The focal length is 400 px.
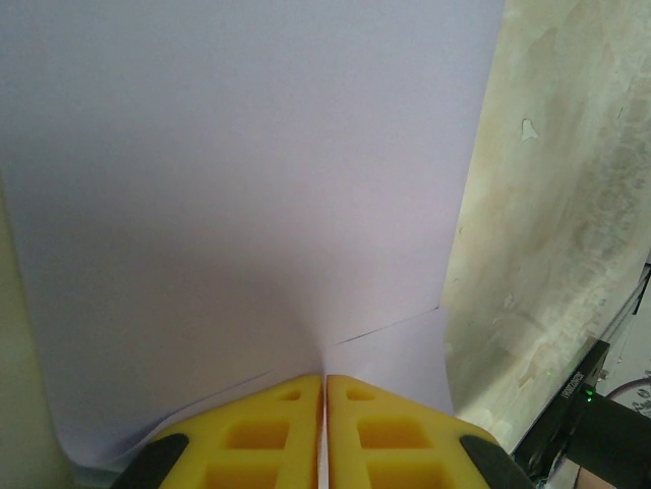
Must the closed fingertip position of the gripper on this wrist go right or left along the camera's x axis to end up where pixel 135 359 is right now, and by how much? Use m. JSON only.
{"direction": "left", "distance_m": 0.028}

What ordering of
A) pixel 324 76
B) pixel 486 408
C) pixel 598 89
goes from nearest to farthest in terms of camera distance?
1. pixel 324 76
2. pixel 598 89
3. pixel 486 408

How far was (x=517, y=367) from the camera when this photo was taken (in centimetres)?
21.2

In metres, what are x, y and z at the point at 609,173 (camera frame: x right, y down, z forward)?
(0.165, -0.042, 0.224)

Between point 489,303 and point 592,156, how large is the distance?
0.322 feet

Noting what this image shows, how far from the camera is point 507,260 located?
0.153m

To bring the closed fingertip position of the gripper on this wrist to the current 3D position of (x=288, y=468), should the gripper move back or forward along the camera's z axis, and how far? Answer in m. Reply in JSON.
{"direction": "back", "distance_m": 0.038}

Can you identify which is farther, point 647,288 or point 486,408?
point 647,288

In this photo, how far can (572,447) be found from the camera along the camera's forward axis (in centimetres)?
32.7

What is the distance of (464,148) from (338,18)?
0.179ft

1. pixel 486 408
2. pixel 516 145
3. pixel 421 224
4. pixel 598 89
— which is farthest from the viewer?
pixel 486 408

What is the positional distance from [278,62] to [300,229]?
0.029 metres

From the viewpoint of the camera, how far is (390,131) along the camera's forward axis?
0.273ft

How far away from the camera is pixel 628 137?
228 millimetres

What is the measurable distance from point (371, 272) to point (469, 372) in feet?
0.314

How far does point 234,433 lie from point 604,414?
1.199 feet

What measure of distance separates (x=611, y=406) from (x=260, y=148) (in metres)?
0.392

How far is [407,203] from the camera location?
0.314 ft

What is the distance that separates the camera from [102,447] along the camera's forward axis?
0.198ft

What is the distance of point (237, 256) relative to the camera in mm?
67

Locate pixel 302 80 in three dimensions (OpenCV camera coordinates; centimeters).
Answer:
(-0.3, -2.7, 6.5)

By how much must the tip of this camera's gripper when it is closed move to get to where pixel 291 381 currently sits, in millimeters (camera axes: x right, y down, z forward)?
(-7, -6, -8)

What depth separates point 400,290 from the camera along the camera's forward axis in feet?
0.349

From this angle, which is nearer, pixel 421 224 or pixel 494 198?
pixel 421 224

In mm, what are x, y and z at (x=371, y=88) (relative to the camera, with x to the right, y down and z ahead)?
(10, -30, 76)

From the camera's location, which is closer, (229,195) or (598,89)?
(229,195)

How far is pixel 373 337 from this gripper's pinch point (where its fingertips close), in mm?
20
